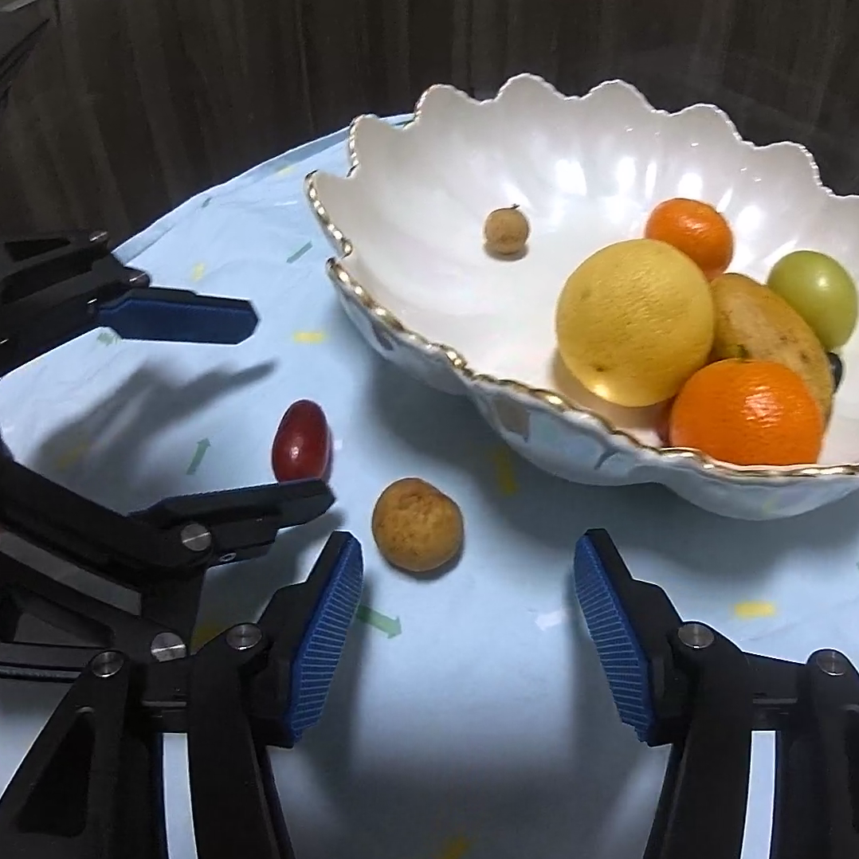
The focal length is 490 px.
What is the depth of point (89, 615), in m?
0.070
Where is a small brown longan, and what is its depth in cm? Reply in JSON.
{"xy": [417, 526], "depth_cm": 12.7}
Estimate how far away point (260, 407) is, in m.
0.174
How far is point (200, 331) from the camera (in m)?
0.152
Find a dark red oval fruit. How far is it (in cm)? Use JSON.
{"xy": [302, 443], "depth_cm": 15.0}
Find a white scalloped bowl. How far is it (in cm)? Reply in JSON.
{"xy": [461, 318], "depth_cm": 19.5}
